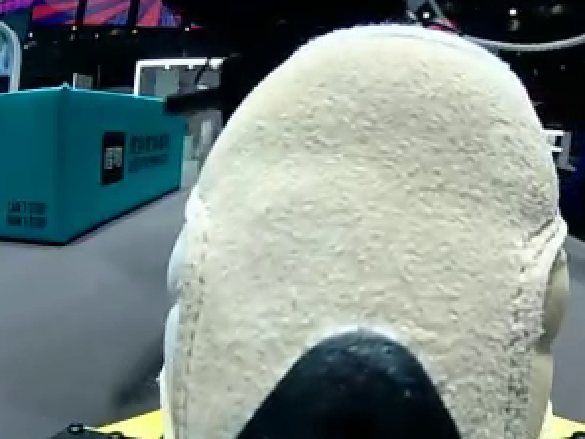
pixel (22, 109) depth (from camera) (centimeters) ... 32
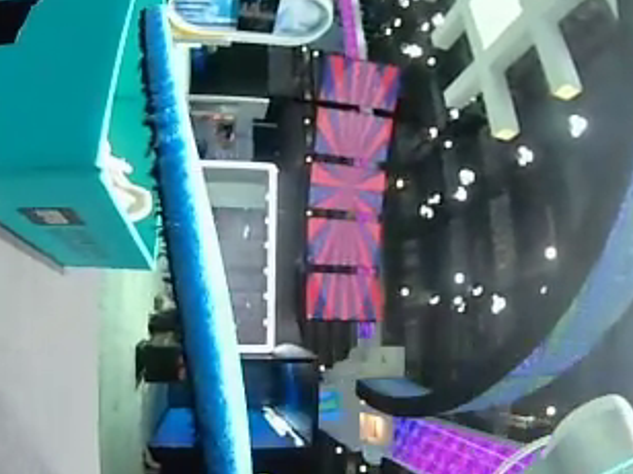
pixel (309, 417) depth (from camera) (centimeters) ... 655
